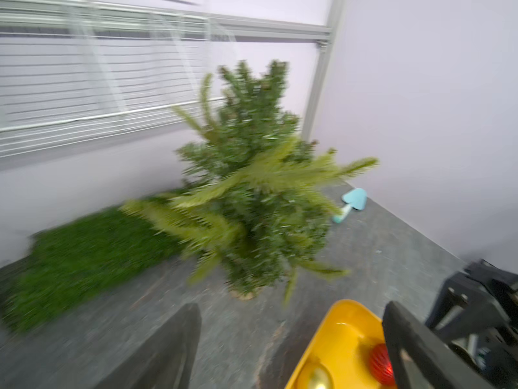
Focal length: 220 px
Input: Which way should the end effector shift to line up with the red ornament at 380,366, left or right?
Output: Right.
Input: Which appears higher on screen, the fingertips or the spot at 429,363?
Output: The fingertips.
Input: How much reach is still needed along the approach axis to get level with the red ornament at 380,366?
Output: ~14.3 cm.
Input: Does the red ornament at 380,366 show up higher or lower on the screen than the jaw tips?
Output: Lower.
